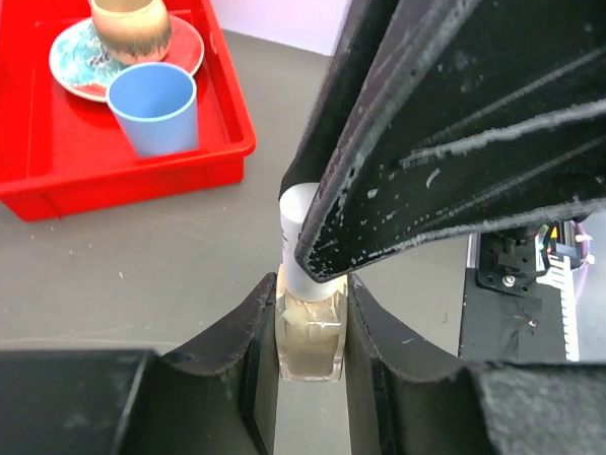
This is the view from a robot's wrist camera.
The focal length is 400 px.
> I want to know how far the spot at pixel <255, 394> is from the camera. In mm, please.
83
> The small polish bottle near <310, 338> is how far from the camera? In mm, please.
108
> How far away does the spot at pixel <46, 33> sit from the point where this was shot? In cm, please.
64.9
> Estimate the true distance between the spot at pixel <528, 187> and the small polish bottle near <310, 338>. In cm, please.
6.5
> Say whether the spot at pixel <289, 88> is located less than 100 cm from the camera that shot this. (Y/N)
Y
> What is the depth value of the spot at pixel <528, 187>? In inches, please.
3.1
